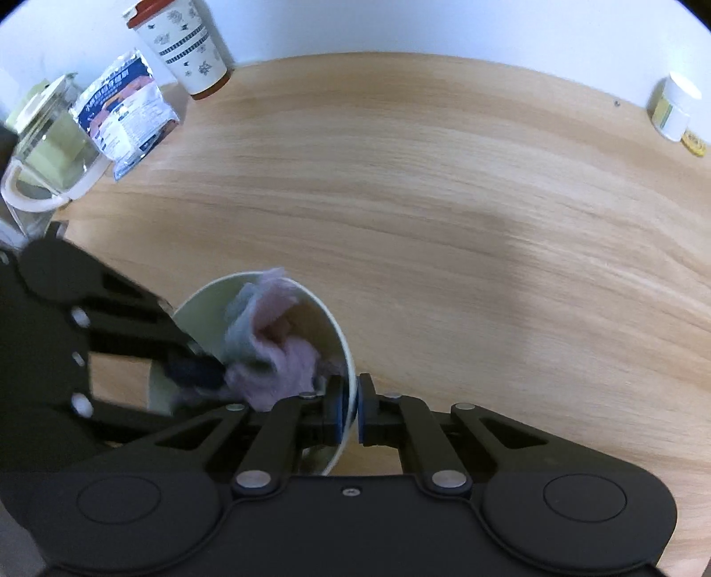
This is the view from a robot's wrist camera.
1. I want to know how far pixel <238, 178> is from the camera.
27.8 cm
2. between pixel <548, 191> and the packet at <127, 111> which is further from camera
the packet at <127, 111>
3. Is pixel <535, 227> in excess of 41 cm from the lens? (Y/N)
N
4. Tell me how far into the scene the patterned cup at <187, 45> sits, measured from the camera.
27.7 cm
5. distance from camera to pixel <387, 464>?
17.3 cm
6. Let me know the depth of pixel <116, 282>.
13.4 cm
